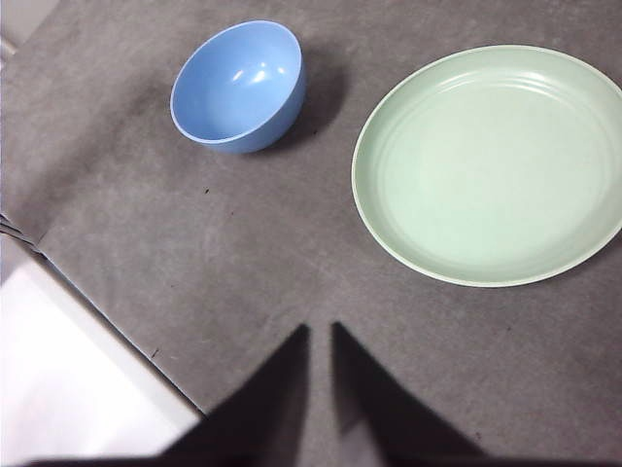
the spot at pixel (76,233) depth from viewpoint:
476 mm.
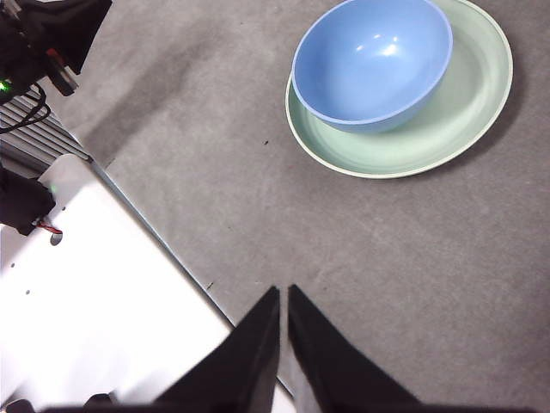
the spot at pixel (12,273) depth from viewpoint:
479 mm.
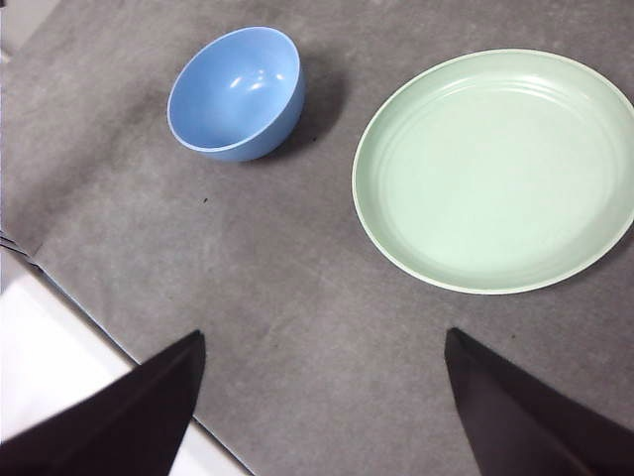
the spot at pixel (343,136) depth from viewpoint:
408 mm.
